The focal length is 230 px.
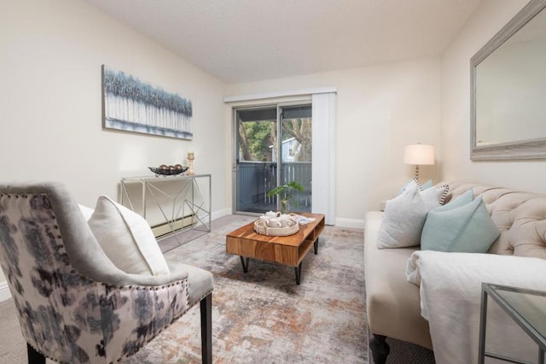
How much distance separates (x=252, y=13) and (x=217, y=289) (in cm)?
250

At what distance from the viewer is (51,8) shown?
189 cm

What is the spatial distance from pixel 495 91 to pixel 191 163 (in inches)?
125

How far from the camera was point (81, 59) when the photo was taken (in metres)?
2.09

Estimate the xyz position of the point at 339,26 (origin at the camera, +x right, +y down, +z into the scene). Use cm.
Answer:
(71, -165, 246)

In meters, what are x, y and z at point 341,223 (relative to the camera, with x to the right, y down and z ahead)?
(1.08, 0.65, 3.66)

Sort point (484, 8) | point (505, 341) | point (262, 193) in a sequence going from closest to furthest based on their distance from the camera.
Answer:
point (505, 341)
point (484, 8)
point (262, 193)

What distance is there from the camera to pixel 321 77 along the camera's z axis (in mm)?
3686

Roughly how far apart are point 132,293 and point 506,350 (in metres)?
1.13

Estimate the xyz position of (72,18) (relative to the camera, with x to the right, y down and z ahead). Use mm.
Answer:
(-1752, -1430, 2031)

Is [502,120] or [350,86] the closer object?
[502,120]

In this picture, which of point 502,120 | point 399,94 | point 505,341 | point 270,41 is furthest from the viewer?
point 399,94

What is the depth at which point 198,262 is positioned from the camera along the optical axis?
2.23m

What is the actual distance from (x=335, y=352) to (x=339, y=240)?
1.80 metres

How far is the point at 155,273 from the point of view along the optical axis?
83 centimetres

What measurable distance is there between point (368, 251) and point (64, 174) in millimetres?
2528

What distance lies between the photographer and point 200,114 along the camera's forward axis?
367cm

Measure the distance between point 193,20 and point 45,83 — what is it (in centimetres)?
142

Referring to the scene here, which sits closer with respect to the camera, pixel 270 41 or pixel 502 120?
pixel 502 120

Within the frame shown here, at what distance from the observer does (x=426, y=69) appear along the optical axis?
124 inches

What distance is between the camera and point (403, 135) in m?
3.31

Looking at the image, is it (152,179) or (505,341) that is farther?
(152,179)

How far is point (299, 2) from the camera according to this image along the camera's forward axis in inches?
82.9
